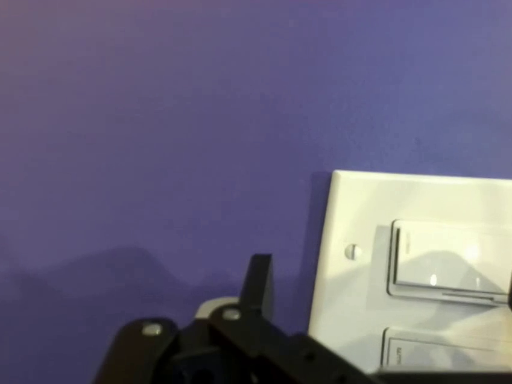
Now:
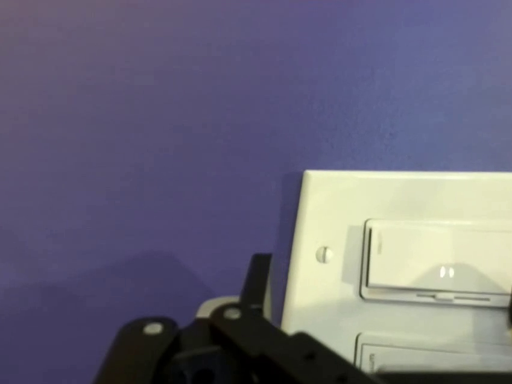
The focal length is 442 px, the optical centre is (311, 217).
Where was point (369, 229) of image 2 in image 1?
[397, 229]
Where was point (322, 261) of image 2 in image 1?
[351, 258]
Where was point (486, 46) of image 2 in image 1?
[509, 58]
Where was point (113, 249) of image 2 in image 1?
[146, 238]
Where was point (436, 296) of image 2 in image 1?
[460, 295]
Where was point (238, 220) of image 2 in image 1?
[268, 216]
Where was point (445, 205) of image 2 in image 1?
[470, 209]
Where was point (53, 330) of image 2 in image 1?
[87, 314]
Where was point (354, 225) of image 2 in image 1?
[382, 225]
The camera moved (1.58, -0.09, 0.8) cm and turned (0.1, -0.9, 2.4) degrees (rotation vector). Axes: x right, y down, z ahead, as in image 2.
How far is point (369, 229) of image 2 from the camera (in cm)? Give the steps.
In image 1: (397, 229)
Lens distortion: small
Corrected for the turn = (397, 229) rotated by (-0.1, 0.9, -2.4) degrees = (405, 226)
Parallax in x = 405 − 369 = 36 px
Pixels from centre = 405 − 311 = 94 px
Depth = (focal length × move right − pixels from centre × move ahead) / parallax = (442 × 1.58 − 94 × 0.8) / 36 = (698.36 − 75.2) / 36 = 623.16 / 36 = 17.3 cm
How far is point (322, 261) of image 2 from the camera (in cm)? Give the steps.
In image 1: (351, 258)
Lens distortion: small
Corrected for the turn = (351, 258) rotated by (-0.1, 0.9, -2.4) degrees = (360, 257)
Parallax in x = 360 − 322 = 38 px
Pixels from centre = 360 − 311 = 49 px
Depth = (focal length × move right − pixels from centre × move ahead) / parallax = (442 × 1.58 − 49 × 0.8) / 38 = (698.36 − 39.2) / 38 = 659.16 / 38 = 17.3 cm
